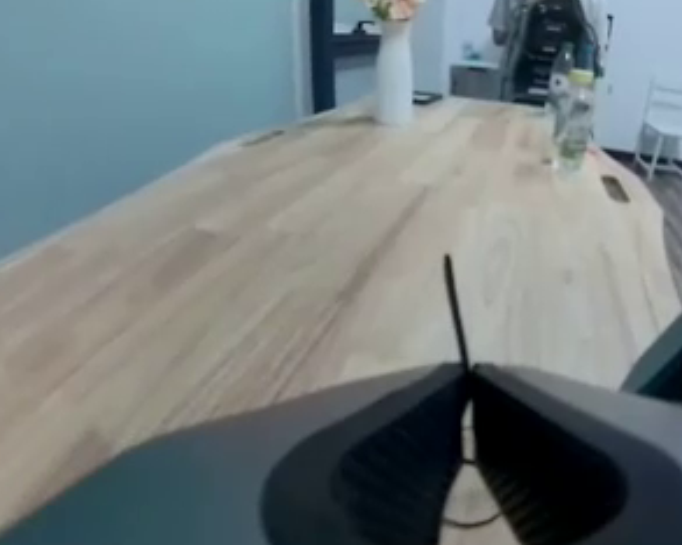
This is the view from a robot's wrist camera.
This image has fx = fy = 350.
excess range of the vase located at (387, 73) relative to the spot at (557, 413) (meters): 0.64
the spot at (478, 43) depth value (meters): 2.50
3D distance between the vase located at (387, 73) and the spot at (350, 327) (meters): 0.65
camera range to the spot at (415, 71) (meters): 2.03
deeper object, the spot at (638, 50) vs the spot at (645, 147): spot at (645, 147)
